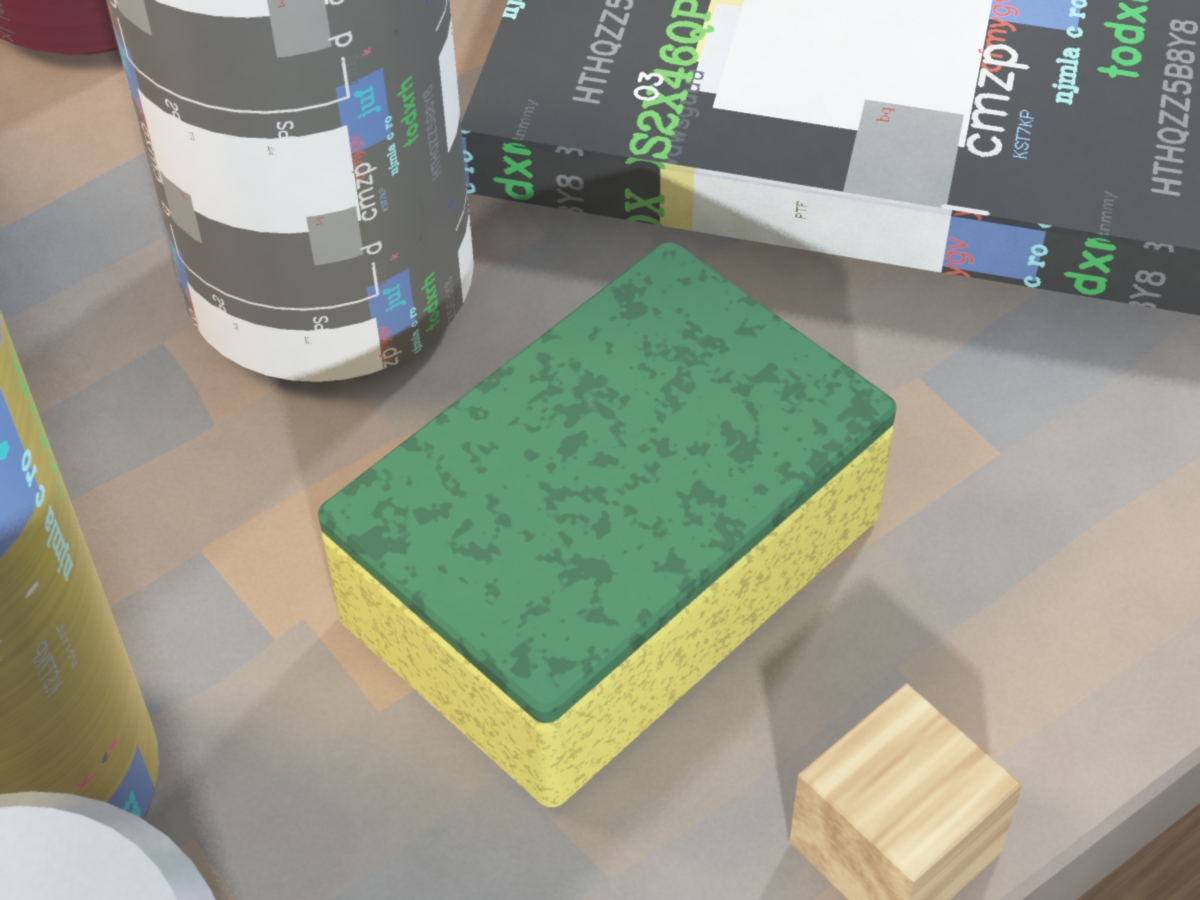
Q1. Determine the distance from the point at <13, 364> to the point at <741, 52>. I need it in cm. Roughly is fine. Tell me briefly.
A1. It's about 23 cm.

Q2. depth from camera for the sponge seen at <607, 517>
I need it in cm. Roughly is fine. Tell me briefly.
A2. Somewhere near 39 cm.

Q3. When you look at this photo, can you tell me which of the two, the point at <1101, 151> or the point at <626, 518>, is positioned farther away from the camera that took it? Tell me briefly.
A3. The point at <1101, 151>, it's more distant.

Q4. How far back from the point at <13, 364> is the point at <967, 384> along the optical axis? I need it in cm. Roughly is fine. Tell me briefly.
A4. The gap is 15 cm.

